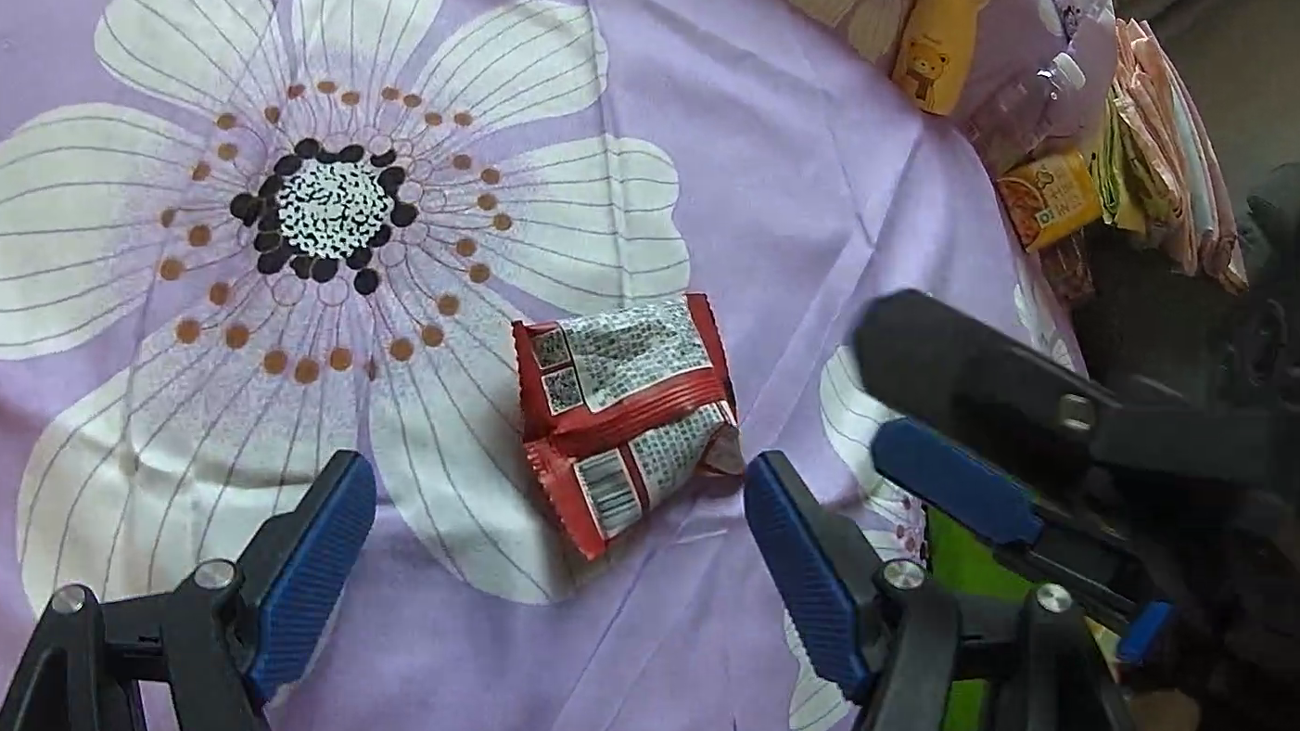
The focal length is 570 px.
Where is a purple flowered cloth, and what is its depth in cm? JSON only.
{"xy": [223, 111], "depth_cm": 13.9}
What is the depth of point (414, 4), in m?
0.186
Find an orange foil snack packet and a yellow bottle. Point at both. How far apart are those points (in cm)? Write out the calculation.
Orange foil snack packet: at (625, 396), depth ≈ 15.1 cm
Yellow bottle: at (939, 35), depth ≈ 37.1 cm
Gap in the image plane ≈ 40.0 cm
Depth gap = 37.1 − 15.1 = 22.0 cm
Total distance = √(gap in the image plane² + depth gap²) = √(40.0² + 22.0²) = 45.7 cm
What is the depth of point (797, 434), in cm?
19.5
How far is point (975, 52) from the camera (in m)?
0.398
